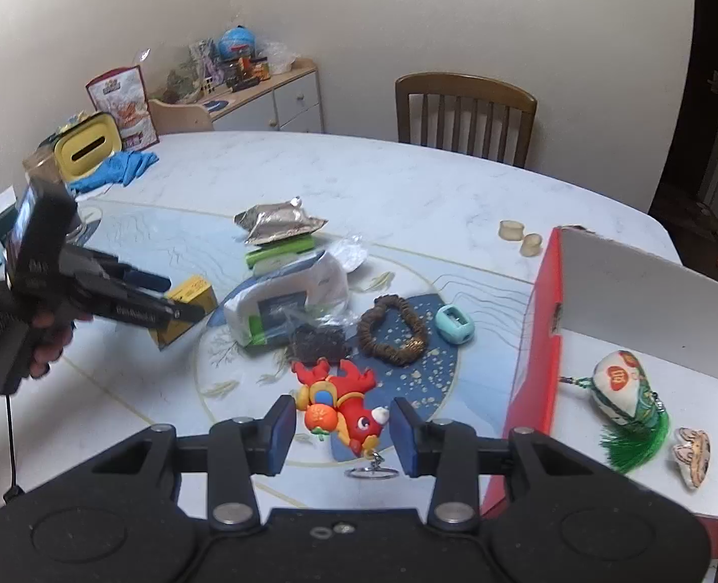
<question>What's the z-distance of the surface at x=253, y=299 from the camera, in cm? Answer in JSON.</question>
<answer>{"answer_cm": 30.5}</answer>
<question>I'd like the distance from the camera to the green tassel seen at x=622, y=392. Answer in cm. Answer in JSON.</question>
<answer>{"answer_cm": 23.5}</answer>
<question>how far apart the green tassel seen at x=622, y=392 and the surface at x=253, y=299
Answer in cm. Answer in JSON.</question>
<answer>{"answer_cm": 31.3}</answer>
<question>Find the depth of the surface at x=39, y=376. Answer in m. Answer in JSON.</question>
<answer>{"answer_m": 0.238}</answer>
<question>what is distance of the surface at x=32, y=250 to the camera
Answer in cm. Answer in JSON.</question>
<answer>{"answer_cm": 18.2}</answer>
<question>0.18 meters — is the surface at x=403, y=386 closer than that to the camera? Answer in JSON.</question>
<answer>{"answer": false}</answer>
